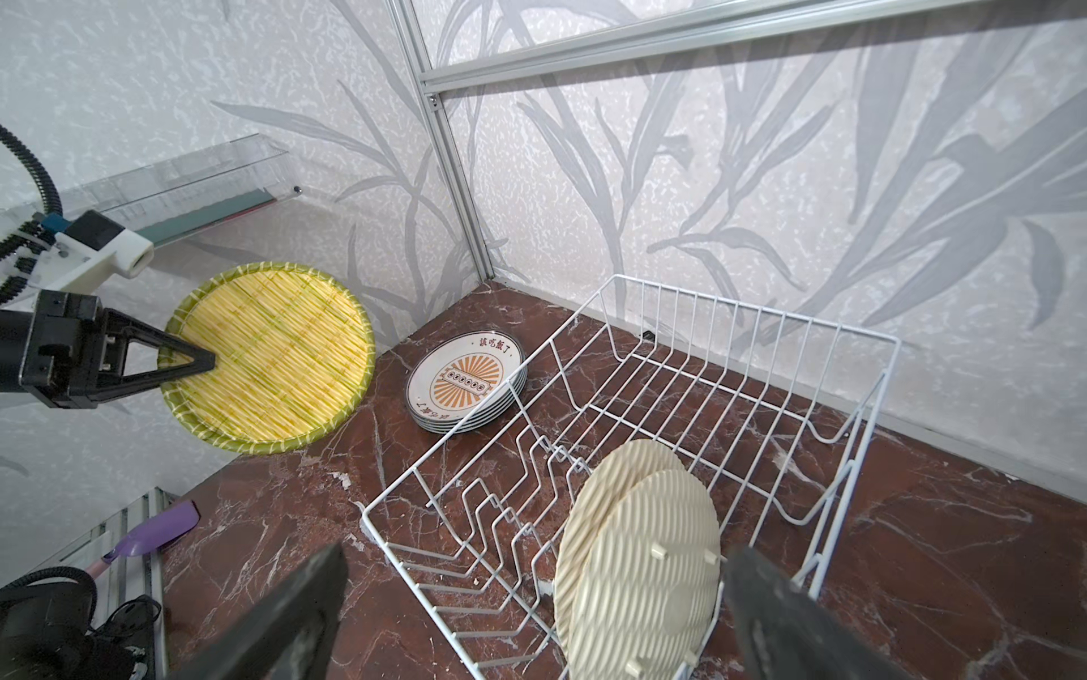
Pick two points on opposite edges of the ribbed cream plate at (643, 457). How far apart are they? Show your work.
Physical size ≈ 13.8 cm
Edges: (553, 594), (657, 441)
Apparent size = √((657 − 553)² + (594 − 441)²) = 185 px
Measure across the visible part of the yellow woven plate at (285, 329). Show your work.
Physical size ≈ 17.4 cm
Edges: (264, 453), (275, 262)
Apparent size = √((275 − 264)² + (453 − 262)²) = 191 px
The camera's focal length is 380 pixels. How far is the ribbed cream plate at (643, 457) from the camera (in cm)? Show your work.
Depth = focal length × physical size / apparent size = 380 × 13.8 / 185 = 28.3 cm
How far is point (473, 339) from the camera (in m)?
0.687
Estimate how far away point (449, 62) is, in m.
0.681
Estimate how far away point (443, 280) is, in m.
0.906
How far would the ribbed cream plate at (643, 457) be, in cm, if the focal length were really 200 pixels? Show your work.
Depth = focal length × physical size / apparent size = 200 × 13.8 / 185 = 14.9 cm
